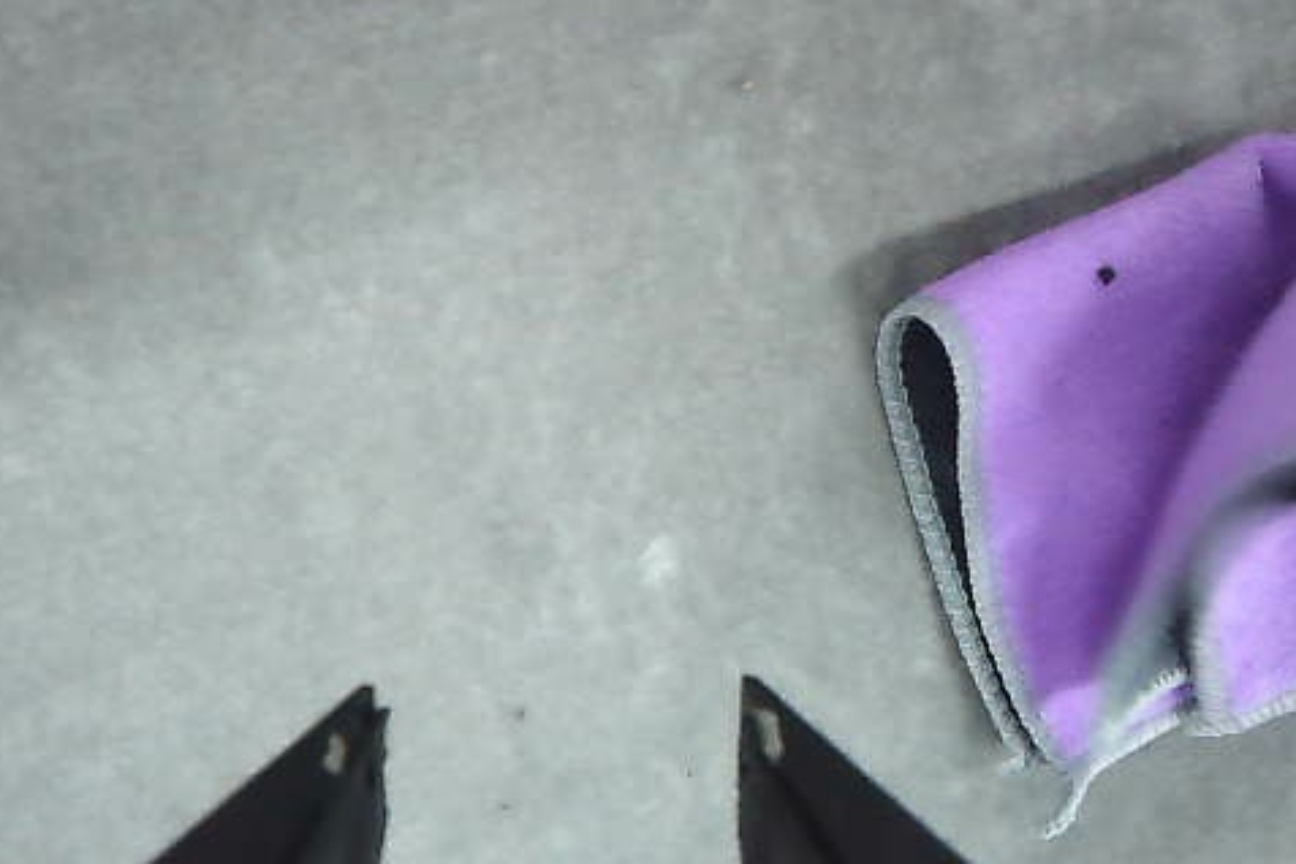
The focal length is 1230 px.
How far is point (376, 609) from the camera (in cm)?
25.4
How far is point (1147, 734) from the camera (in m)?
0.293
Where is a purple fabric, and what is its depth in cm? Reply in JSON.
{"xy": [1172, 354], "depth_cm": 27.4}
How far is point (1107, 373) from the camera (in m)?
0.269
